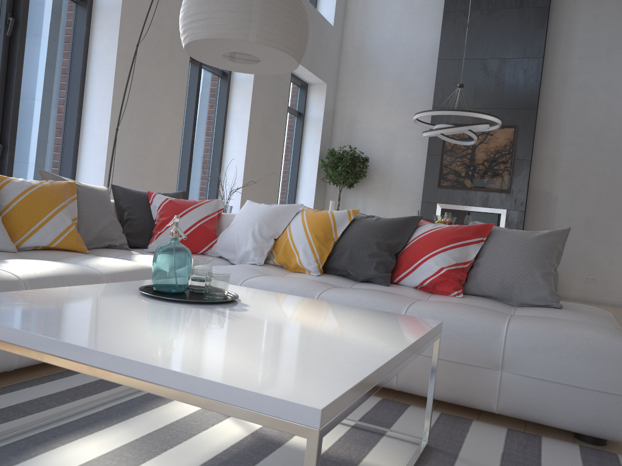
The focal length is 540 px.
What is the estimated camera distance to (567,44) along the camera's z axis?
786 centimetres

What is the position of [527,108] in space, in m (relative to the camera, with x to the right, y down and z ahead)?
(3.12, -1.79, 7.76)

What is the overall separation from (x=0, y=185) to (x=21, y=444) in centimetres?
165

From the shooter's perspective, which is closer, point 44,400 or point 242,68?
point 44,400

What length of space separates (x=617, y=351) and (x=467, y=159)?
6.39 m

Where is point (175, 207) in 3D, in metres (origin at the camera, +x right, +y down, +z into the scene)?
(-0.89, -0.17, 3.54)

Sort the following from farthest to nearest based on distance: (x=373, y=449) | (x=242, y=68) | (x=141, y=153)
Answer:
(x=141, y=153) → (x=242, y=68) → (x=373, y=449)

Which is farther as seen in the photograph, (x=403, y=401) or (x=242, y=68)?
(x=242, y=68)

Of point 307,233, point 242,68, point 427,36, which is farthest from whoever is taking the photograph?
point 427,36

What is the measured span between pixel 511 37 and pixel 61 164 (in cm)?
639

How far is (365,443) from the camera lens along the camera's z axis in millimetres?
1823

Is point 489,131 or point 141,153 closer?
point 141,153

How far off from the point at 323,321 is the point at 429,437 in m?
0.69

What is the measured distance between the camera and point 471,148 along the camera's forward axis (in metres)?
8.05

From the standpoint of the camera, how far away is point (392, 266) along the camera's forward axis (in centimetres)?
295

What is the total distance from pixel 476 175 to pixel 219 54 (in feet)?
20.4

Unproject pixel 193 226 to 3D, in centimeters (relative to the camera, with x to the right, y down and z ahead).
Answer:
(-77, -4, 351)

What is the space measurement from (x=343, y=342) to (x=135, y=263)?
1.66 meters

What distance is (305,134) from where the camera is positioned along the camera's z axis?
29.6 ft

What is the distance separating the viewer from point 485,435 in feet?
6.62

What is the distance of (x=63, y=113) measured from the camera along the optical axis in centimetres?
482

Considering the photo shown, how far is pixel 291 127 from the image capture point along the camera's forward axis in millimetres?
8903

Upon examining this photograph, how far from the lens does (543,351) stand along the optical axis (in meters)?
2.07
